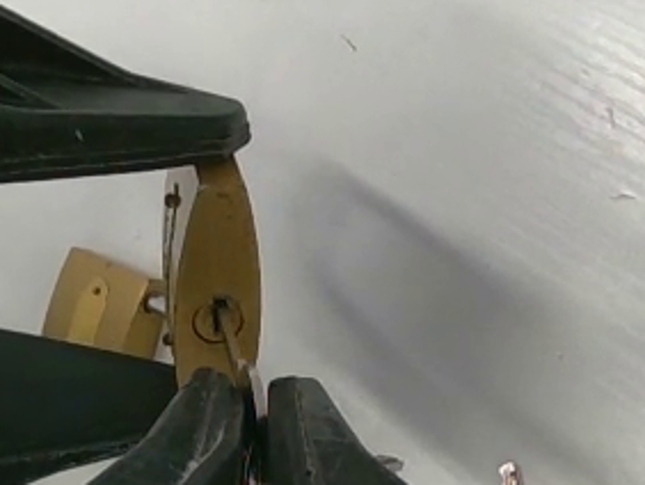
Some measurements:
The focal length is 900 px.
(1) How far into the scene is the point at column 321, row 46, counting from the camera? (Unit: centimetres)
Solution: I'd estimate 31.4 centimetres.
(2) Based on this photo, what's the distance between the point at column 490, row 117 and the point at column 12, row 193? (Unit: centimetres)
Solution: Roughly 24.0 centimetres.
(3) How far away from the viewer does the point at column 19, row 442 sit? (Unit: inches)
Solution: Approximately 6.9 inches.
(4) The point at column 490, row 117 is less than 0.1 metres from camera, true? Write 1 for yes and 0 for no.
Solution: 0
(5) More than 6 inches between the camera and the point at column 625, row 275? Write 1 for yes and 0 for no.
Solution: 1
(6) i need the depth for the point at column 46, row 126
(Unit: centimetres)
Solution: Roughly 15.3 centimetres from the viewpoint.
